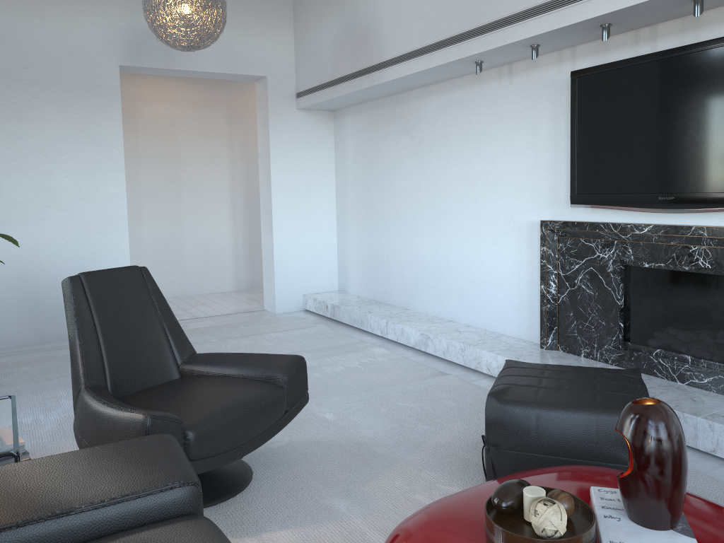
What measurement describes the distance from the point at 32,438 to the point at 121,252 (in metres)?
2.41

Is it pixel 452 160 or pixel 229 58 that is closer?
pixel 452 160

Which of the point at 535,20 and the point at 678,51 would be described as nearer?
the point at 678,51

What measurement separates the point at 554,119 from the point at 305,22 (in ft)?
9.15

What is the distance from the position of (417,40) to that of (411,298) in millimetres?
2009

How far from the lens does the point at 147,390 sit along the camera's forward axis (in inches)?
97.8

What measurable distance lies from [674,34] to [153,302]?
269 cm

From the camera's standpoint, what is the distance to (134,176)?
21.9 feet

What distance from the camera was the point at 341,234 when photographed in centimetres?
602

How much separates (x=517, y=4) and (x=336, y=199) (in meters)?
3.07

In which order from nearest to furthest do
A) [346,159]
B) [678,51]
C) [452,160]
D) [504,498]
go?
[504,498] < [678,51] < [452,160] < [346,159]

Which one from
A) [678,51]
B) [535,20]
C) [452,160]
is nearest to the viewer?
[678,51]

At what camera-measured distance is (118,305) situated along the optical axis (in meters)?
2.54

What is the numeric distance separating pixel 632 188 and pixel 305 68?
3.38m

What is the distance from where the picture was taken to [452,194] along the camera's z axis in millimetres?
4499

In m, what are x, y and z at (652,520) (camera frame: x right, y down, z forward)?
(0.65, 0.61, 1.40)

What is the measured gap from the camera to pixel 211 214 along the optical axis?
7097 mm

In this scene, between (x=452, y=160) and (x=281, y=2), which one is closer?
(x=452, y=160)

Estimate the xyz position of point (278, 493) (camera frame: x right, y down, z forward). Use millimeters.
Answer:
(-306, 909, 2307)

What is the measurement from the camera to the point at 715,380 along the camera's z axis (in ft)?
9.40

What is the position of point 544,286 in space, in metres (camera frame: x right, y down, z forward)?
(1.08, 0.24, 3.69)

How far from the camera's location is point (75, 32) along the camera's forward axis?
486 cm

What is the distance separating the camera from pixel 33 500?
146 centimetres
